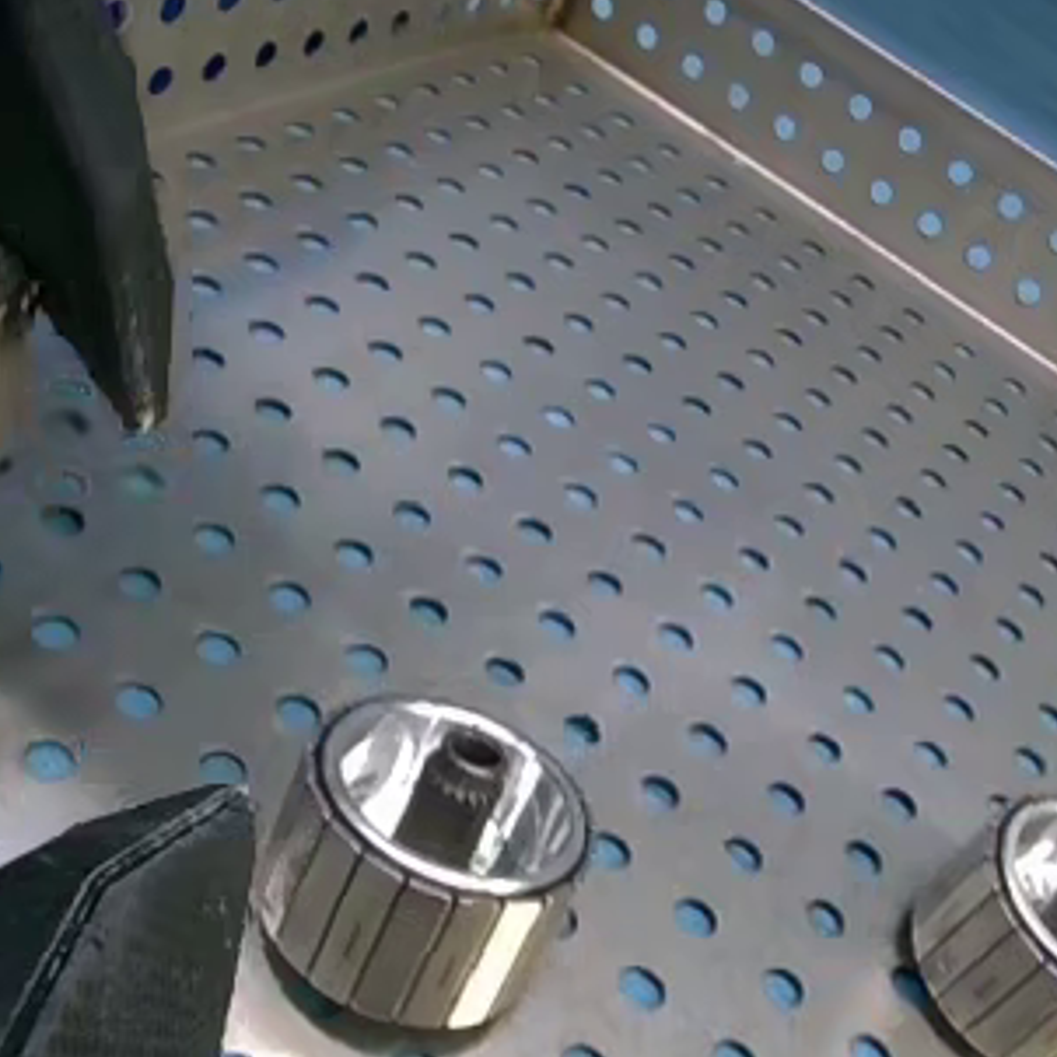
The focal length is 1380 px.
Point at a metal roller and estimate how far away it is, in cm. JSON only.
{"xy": [425, 855], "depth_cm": 14.9}
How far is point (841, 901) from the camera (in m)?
0.21
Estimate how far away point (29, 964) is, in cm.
7.0
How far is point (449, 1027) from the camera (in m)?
0.17
